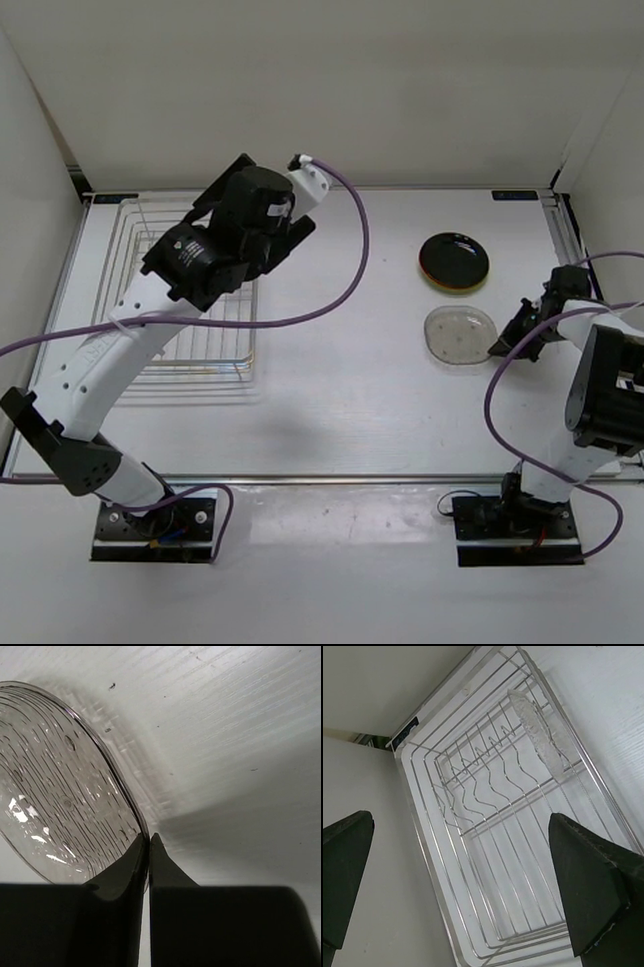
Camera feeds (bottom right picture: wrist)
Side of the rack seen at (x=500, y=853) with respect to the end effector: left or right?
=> Right
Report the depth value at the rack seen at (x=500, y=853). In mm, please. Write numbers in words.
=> Five hundred sixty-four millimetres
